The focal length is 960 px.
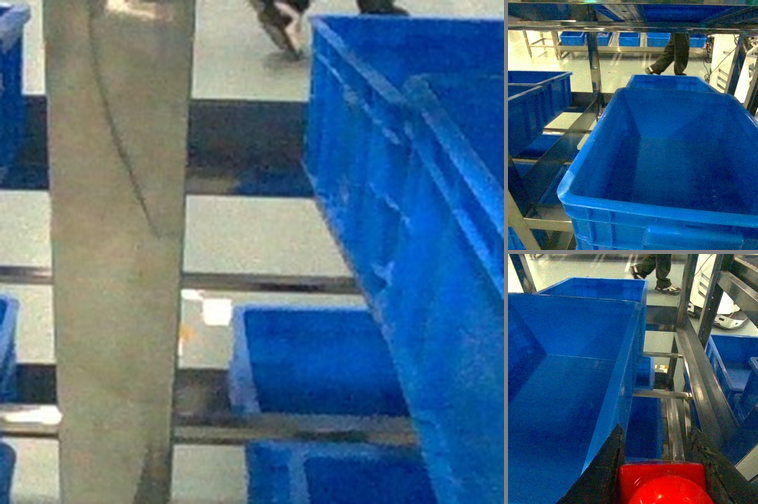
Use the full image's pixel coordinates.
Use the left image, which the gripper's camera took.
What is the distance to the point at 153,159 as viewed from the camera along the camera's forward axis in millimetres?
254

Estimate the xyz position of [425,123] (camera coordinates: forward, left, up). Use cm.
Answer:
(58.8, -10.3, 7.8)

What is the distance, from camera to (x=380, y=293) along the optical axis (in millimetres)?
695

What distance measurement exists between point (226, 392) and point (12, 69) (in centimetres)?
54.4

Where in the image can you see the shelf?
[116, 192]

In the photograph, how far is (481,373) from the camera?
471 mm

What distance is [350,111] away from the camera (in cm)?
81.8

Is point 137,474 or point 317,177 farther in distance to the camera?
point 317,177

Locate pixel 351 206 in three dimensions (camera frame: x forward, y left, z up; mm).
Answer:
(797, -80, 38)

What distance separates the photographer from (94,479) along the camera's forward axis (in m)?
0.323

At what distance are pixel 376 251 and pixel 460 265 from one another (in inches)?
8.24

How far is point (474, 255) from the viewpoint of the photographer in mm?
485

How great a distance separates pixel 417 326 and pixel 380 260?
121mm

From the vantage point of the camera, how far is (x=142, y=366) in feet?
0.965

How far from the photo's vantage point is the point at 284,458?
37.92 inches

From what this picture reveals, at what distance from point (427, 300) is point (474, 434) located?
0.113 meters

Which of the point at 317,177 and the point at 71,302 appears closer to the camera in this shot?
the point at 71,302
